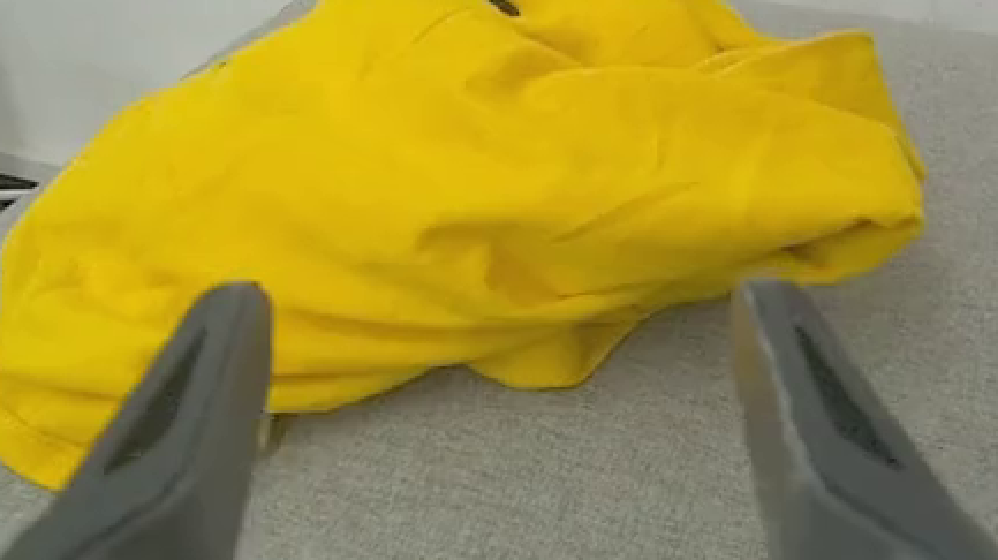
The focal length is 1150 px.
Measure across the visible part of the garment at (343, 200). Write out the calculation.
Real size: about 23.9 cm
Edges: (4, 268), (886, 94)
Apparent size = sqrt((886 - 4)^2 + (268 - 94)^2) = 899 px
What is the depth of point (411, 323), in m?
0.265
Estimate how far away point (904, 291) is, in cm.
30.7
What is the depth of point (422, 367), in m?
0.278
